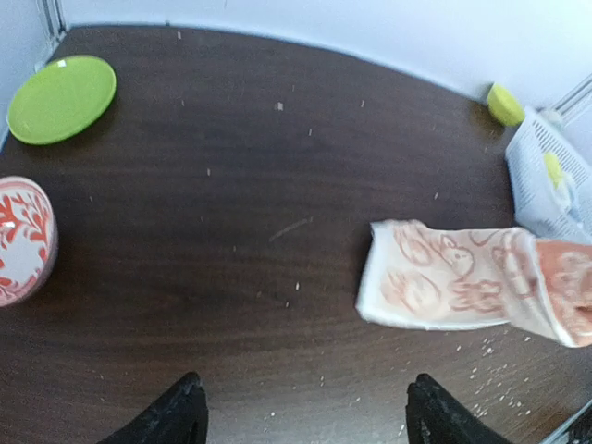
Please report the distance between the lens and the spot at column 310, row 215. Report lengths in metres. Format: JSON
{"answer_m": 0.340}
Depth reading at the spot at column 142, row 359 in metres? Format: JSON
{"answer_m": 0.231}
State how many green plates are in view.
One
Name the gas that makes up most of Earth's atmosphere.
Nitrogen
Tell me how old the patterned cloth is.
I can't tell from the photo.
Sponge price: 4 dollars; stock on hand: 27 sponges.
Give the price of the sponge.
4 dollars
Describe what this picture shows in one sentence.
A dark wooden surface scattered with small crumbs holds a round green plate, a white bowl-like item with a red pattern, a white cloth with an orange print and a white basket, with dark gripper fingers at the bottom edge.
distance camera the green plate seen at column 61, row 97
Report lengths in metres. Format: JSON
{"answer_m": 0.282}
